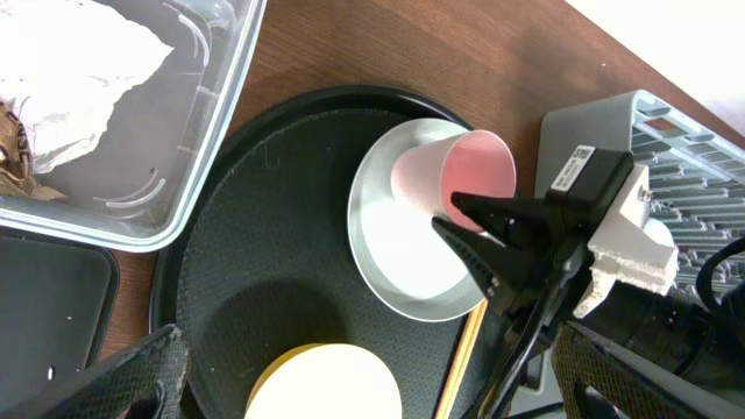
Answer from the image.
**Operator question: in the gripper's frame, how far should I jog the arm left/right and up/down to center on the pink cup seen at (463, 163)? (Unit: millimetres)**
71 to the right / 26 down

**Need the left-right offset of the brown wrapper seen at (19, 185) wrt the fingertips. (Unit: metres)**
0.197 to the left

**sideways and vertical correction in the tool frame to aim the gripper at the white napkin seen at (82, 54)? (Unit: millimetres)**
174 to the left / 58 up

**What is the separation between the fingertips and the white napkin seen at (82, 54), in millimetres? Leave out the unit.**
250

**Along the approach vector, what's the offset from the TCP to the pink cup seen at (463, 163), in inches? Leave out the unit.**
8.4

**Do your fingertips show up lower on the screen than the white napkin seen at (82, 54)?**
yes

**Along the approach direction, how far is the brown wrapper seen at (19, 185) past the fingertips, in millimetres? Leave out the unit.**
122

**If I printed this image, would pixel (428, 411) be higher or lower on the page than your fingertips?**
lower

